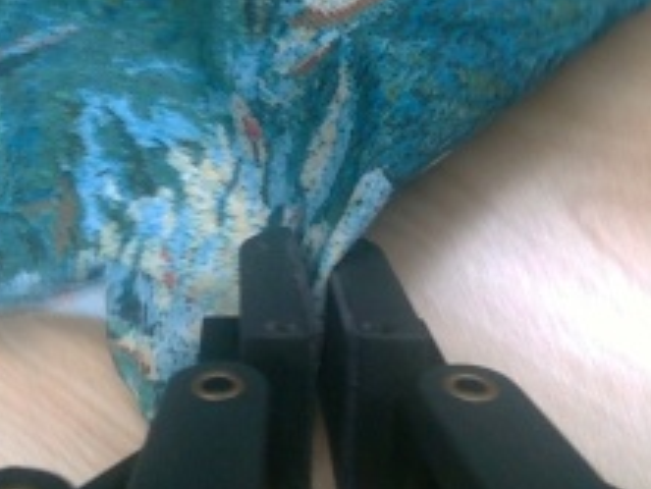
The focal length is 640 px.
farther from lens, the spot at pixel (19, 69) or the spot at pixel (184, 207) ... The spot at pixel (19, 69).
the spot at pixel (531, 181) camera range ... 12cm.
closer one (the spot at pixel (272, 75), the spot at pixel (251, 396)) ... The spot at pixel (251, 396).
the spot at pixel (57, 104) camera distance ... 12cm.
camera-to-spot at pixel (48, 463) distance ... 11cm.
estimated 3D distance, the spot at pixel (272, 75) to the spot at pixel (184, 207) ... 3cm.
